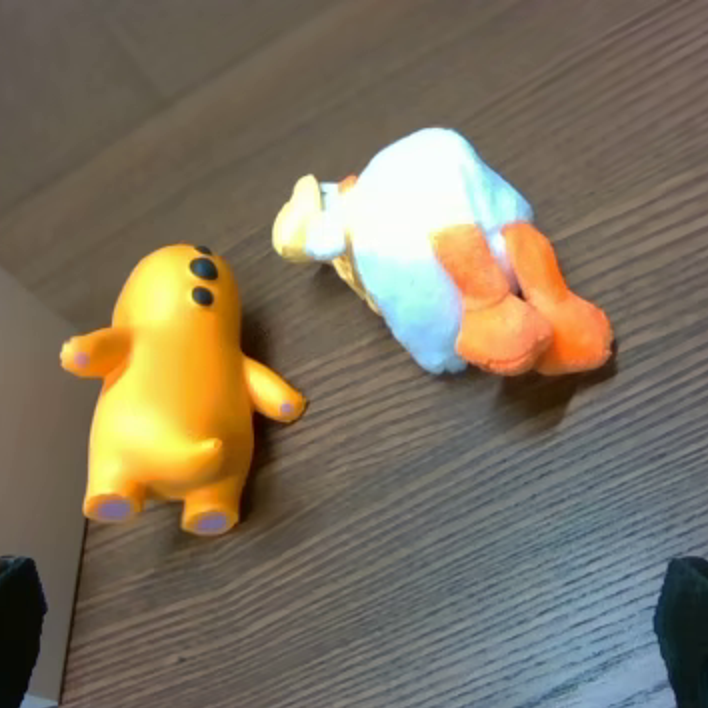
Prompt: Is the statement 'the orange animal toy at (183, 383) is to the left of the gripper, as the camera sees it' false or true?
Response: true

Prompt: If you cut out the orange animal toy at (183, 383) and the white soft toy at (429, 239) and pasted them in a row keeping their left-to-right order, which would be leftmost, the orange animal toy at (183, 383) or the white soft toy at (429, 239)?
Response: the orange animal toy

